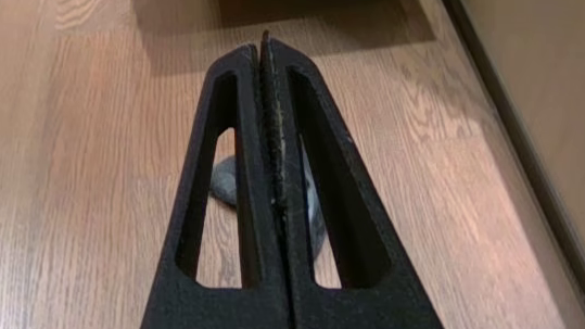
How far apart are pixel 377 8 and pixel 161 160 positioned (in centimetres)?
43.5

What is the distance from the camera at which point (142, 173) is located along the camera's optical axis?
0.933 meters

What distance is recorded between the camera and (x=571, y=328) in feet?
2.682

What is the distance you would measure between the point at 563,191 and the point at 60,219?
61.0cm

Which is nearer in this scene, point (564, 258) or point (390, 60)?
point (564, 258)

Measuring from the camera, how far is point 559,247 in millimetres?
881

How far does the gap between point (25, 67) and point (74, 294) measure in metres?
0.412

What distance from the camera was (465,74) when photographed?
104.3cm

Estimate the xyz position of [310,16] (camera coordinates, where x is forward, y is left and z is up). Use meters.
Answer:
(1.115, -0.024, 0.238)

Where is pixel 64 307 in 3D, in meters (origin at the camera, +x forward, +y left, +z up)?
(0.820, 0.271, -0.167)

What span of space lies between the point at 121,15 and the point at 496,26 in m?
0.580

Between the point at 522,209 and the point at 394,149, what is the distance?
0.170 metres

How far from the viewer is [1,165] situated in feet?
3.091

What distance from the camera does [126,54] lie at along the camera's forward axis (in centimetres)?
106.8

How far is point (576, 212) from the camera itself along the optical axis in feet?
2.695

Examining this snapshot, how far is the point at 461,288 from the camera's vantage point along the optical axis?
2.760ft

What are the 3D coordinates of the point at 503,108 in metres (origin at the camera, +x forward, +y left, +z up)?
(0.979, -0.275, 0.080)

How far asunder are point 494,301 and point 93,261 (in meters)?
0.467

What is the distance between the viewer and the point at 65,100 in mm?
1013
